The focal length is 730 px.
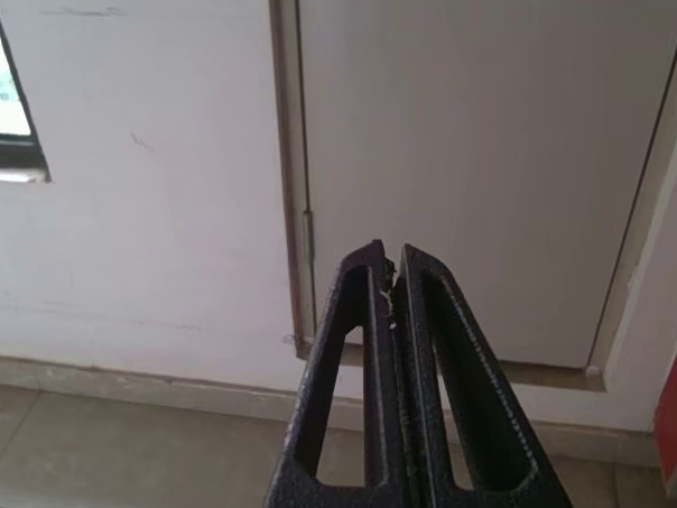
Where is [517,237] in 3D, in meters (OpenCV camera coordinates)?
(0.282, -0.026, 1.174)

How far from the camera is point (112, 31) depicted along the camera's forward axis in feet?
3.41

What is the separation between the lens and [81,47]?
106.0 centimetres

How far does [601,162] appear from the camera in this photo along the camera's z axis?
3.530 ft

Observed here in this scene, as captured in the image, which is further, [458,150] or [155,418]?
[155,418]

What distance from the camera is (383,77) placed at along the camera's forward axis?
1.06m

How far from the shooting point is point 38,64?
108.6cm

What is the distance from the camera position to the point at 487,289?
4.089 feet

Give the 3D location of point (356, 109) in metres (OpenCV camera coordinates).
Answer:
(0.024, -0.212, 1.091)

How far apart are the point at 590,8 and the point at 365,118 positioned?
334 mm

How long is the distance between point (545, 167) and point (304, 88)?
374 millimetres

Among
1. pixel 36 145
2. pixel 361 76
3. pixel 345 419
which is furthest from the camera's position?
pixel 345 419

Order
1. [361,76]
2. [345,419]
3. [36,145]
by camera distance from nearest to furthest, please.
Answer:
[361,76] < [36,145] < [345,419]

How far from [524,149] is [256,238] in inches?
17.66

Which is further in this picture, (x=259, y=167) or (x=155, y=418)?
(x=155, y=418)

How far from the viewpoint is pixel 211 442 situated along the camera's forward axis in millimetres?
1416

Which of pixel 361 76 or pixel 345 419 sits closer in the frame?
pixel 361 76

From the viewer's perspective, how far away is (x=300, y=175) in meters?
1.17

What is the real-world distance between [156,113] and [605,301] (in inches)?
30.79

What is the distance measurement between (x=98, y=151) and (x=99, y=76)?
12.9 centimetres

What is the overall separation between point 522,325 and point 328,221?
0.39 m

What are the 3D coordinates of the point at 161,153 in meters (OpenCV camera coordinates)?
(-0.278, -0.157, 1.145)

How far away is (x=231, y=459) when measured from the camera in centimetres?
138.4
